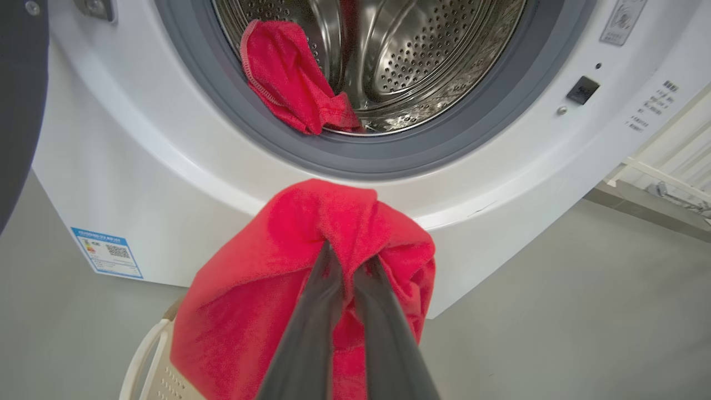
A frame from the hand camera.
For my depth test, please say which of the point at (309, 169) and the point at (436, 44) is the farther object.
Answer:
The point at (436, 44).
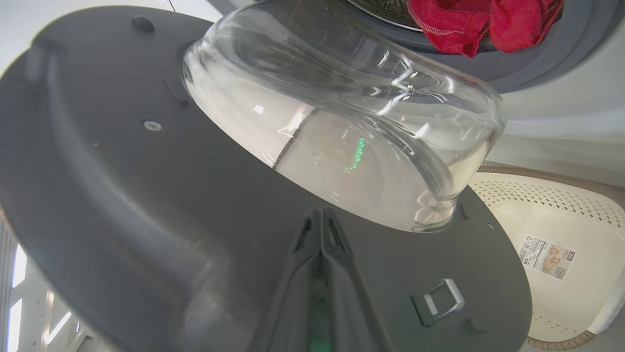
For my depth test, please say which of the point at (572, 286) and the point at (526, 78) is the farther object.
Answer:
The point at (572, 286).
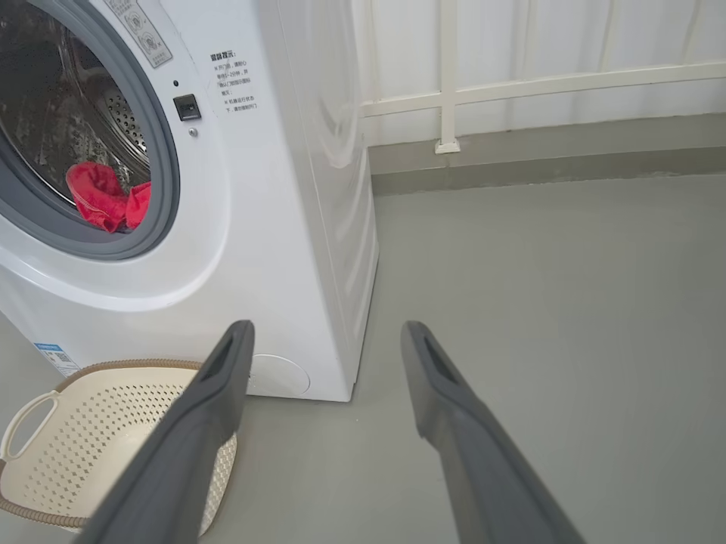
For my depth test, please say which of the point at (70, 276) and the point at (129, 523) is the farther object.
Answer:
The point at (70, 276).
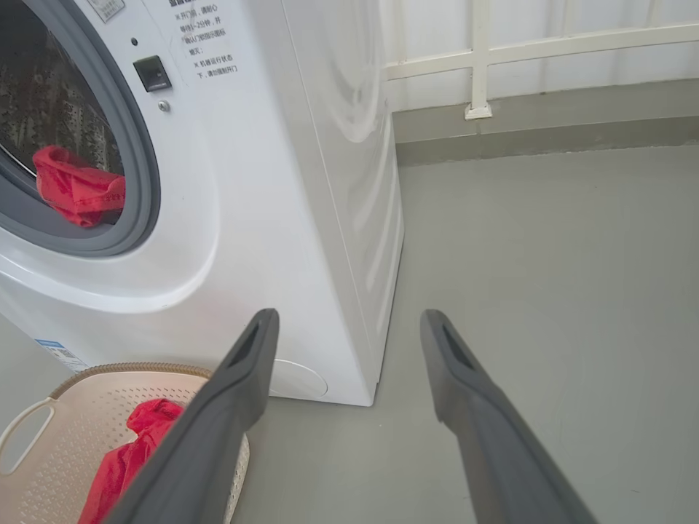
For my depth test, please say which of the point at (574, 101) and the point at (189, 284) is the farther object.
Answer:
The point at (574, 101).
